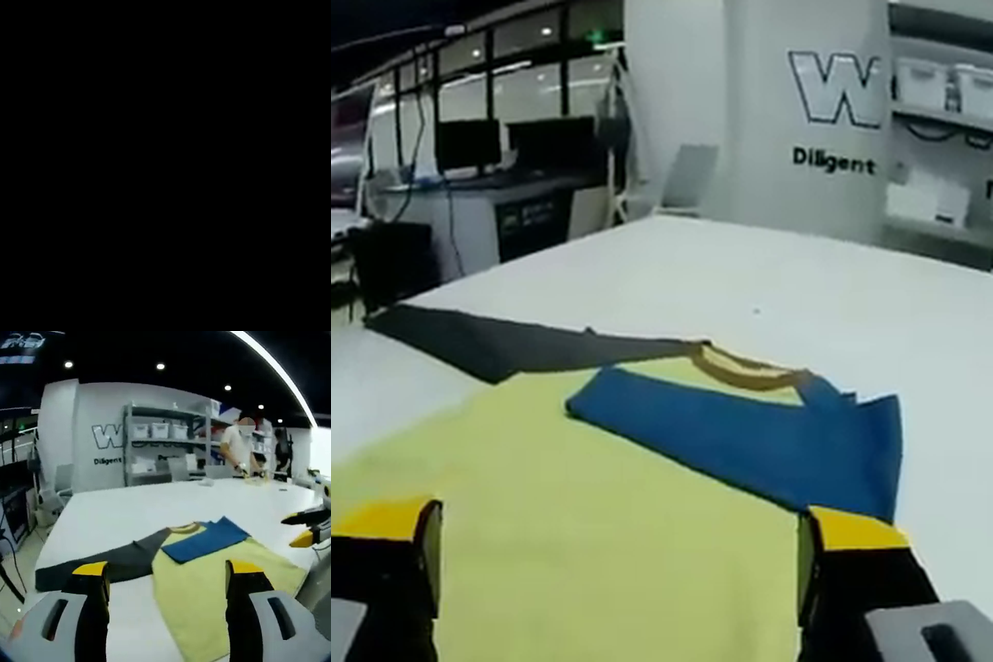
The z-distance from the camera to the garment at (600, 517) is 26.6 cm.
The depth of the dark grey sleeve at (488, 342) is 47.6 cm.
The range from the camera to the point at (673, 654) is 17.8 cm.
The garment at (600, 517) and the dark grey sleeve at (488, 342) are 28.7 cm apart.
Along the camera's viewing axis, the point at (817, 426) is 35.3 cm out.
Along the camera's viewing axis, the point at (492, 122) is 272.4 cm out.
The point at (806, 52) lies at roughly 217.9 cm from the camera.
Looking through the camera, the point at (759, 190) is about 268.2 cm away.
